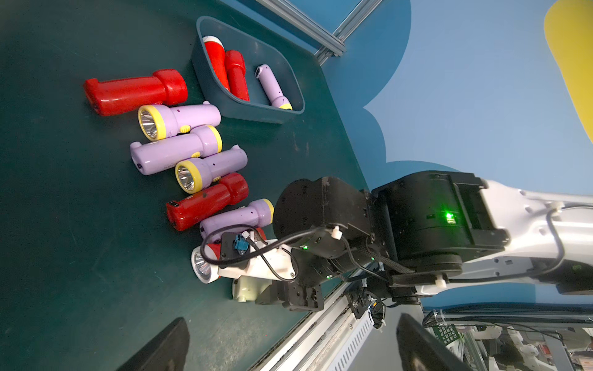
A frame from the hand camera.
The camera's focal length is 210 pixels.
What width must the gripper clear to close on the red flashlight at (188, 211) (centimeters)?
3.6 centimeters

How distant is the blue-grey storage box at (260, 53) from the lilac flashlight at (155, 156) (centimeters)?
36.1 centimeters

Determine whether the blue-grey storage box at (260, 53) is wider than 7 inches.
yes

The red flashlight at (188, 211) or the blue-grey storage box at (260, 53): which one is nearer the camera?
the red flashlight

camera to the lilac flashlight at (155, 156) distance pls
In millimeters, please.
264 millimeters

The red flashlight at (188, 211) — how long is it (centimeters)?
11.9 centimeters

